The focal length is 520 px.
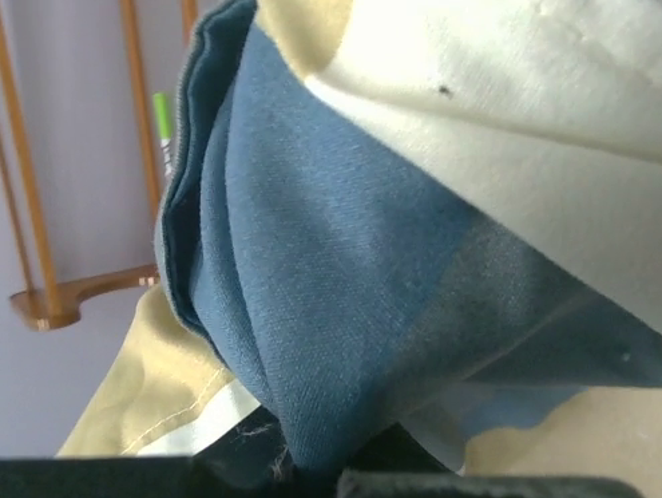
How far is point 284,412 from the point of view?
73 mm

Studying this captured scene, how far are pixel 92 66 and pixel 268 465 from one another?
566mm

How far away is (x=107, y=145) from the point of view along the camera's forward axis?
56.1 cm

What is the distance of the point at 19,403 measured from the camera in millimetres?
528

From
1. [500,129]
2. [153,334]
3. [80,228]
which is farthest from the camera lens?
[80,228]

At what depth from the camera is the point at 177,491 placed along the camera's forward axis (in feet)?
0.105

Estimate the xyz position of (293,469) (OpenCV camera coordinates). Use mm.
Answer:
(-5, 31, 72)

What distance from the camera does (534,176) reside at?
0.061m

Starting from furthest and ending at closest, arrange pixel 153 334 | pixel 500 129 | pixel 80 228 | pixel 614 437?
pixel 80 228 > pixel 614 437 > pixel 153 334 > pixel 500 129

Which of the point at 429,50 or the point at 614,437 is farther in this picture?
the point at 614,437

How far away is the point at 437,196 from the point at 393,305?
0.015m

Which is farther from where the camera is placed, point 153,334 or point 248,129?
point 153,334

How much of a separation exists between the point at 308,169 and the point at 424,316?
0.084 feet

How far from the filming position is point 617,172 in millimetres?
60

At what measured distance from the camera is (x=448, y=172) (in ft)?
0.207

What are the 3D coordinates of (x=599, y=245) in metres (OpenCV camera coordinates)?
(0.033, 0.000, 0.062)

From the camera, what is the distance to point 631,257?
0.063m

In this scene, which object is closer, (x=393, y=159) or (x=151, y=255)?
(x=393, y=159)

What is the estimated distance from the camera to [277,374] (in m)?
0.072

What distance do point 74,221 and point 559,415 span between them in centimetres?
50.3

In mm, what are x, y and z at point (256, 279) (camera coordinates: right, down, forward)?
(-10, 4, 74)

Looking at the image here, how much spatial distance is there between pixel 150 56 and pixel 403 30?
1.805 ft

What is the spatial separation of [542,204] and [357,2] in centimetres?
3.5
